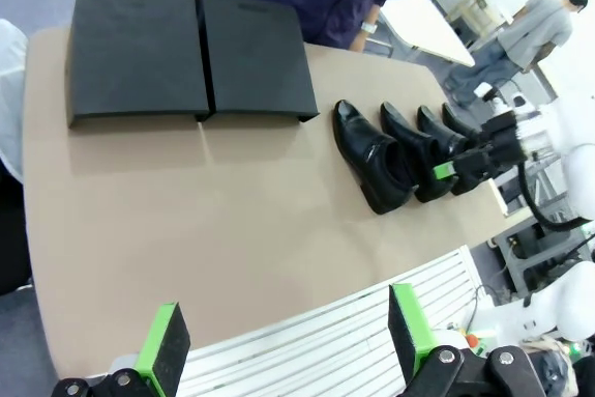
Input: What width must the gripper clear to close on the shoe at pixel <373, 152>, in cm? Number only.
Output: 11
